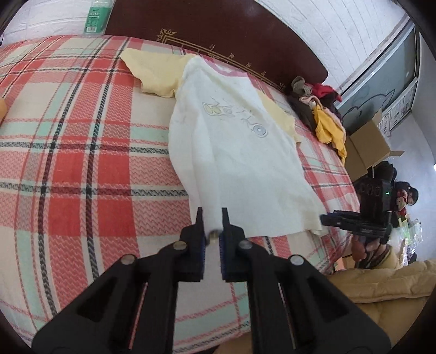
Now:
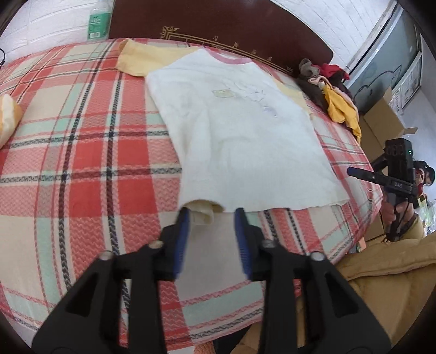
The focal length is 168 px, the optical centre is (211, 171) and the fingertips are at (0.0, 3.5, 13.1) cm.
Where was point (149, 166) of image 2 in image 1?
[130, 186]
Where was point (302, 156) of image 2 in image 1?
[286, 179]
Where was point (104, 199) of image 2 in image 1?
[83, 219]
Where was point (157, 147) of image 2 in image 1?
[138, 166]
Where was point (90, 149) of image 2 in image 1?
[71, 162]
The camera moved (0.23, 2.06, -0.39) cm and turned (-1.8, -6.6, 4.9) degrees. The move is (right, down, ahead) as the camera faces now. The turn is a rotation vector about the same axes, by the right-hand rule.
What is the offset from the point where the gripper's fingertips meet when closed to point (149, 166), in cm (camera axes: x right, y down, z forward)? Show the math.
Same point in image 1: (130, 186)
Lens distortion: too large to triangulate
Estimated depth ≈ 15.7 cm
Right of the camera ≈ -6.1 cm
Down from the camera ≈ -0.5 cm
Offset = (right, down, depth) - fingertips = (-6.1, -0.5, 15.7) - (0.0, 3.5, 13.1) = (-6.1, -4.0, 2.6) cm
Is that point where the fingertips would close? no
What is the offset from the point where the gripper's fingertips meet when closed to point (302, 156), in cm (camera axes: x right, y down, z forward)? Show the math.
Same point in image 1: (286, 179)
Lens distortion: too large to triangulate
Estimated depth ≈ 26.5 cm
Right of the camera ≈ 16.1 cm
Down from the camera ≈ -2.7 cm
Offset = (right, down, depth) - fingertips = (16.1, -2.7, 26.5) - (0.0, 3.5, 13.1) = (16.1, -6.2, 13.4) cm
Is that point where the fingertips would close? no
